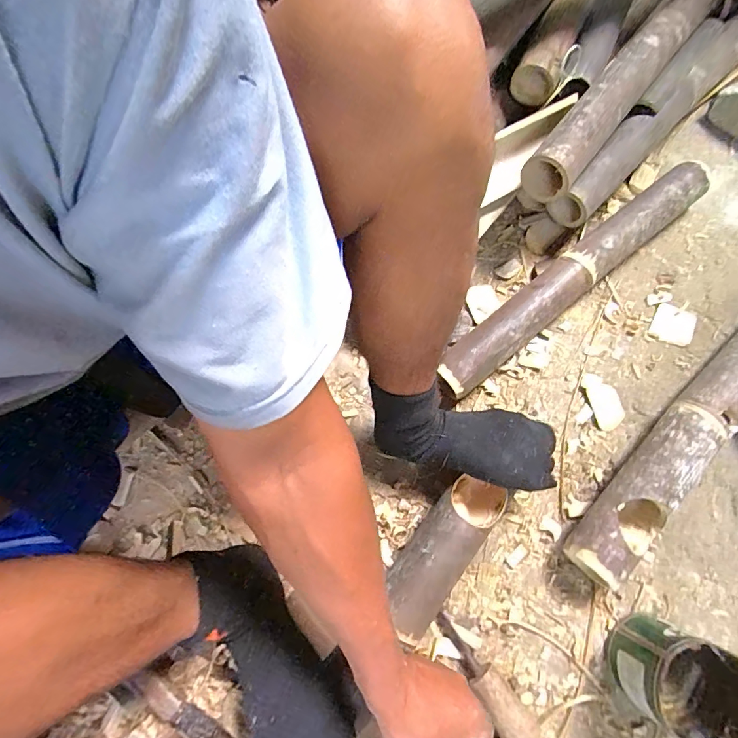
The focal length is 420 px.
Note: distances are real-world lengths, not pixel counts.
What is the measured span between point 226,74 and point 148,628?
0.36m

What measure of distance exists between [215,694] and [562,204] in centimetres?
77.6

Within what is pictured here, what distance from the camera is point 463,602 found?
20.33 inches

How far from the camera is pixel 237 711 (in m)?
0.50

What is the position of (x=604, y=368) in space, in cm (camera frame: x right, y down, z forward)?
(34.7, 0.0, 59.3)

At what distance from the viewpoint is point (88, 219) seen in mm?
146

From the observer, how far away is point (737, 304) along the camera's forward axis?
59.4cm

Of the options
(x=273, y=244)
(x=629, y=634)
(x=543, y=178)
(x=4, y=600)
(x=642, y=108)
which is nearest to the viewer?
(x=273, y=244)

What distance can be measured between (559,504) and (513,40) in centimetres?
73.7

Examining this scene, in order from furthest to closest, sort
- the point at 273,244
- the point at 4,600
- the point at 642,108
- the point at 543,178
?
the point at 642,108 → the point at 543,178 → the point at 4,600 → the point at 273,244

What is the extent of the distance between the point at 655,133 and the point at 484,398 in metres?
0.47

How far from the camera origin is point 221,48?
0.409 feet

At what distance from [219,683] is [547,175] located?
74.0cm

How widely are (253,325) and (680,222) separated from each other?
0.75 metres

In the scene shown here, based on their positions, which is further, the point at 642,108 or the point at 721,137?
the point at 721,137

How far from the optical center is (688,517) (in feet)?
1.70

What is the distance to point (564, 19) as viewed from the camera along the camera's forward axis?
2.364ft

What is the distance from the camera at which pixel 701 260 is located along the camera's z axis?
62.7cm

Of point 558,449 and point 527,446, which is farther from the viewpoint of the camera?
point 558,449

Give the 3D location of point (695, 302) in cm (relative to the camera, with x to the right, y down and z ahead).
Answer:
(49.9, -10.0, 60.7)

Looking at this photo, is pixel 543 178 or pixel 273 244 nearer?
pixel 273 244

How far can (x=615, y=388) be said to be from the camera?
0.58 m

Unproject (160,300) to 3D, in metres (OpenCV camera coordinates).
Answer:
(-0.079, -0.026, 0.165)
